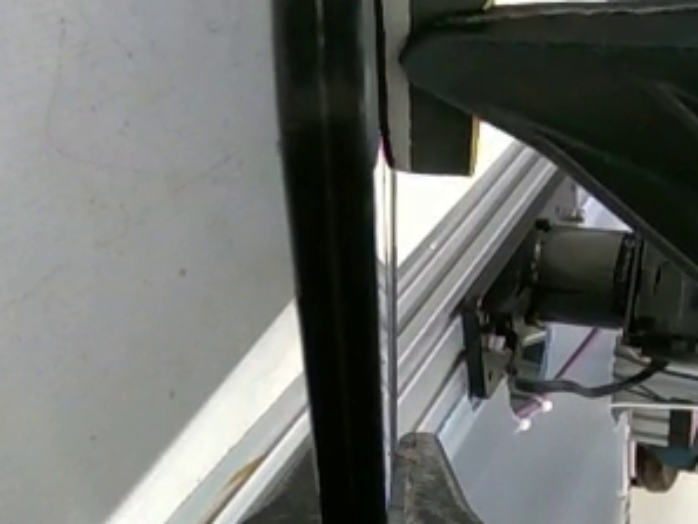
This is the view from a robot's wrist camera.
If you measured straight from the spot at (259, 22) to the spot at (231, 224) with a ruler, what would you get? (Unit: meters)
0.067 meters

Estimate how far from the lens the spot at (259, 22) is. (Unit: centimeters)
31.3 centimeters

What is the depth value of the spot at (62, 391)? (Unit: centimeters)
24.6 centimeters

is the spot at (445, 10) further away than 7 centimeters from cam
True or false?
true

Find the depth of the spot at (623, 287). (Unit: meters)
0.539 meters

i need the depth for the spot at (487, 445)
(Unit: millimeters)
562 millimeters

